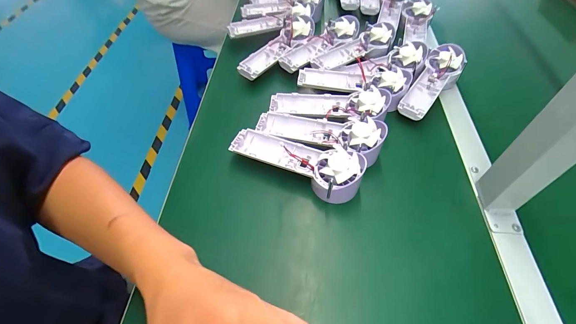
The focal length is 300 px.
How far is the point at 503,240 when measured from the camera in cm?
34.4

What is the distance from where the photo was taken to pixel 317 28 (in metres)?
0.69

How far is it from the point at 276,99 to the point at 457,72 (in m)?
0.31

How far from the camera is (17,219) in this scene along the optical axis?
28.3 cm

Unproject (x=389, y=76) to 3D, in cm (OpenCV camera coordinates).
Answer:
(16.2, -13.7, 46.4)

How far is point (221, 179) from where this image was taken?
1.328 feet

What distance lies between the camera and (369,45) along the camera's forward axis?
0.54m

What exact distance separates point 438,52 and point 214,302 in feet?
1.71

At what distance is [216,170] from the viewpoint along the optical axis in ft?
1.35

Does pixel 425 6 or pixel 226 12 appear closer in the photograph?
pixel 425 6

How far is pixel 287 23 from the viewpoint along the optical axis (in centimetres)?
54.9

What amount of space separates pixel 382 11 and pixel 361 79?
27.9cm

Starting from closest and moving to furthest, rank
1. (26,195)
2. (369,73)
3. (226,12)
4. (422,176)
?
(26,195)
(422,176)
(369,73)
(226,12)

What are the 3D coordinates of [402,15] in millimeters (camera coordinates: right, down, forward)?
(246, -315, 623)

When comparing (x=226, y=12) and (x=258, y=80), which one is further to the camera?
(x=226, y=12)

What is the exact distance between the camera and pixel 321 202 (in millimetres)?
379

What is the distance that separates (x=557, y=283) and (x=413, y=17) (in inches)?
32.04

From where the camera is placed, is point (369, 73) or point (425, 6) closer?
point (369, 73)

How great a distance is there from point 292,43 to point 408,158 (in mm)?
293

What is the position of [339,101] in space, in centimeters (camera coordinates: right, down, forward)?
(8.1, -9.3, 45.4)

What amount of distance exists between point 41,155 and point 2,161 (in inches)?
1.45

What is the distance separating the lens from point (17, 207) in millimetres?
281

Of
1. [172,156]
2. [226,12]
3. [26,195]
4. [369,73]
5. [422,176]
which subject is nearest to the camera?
[26,195]
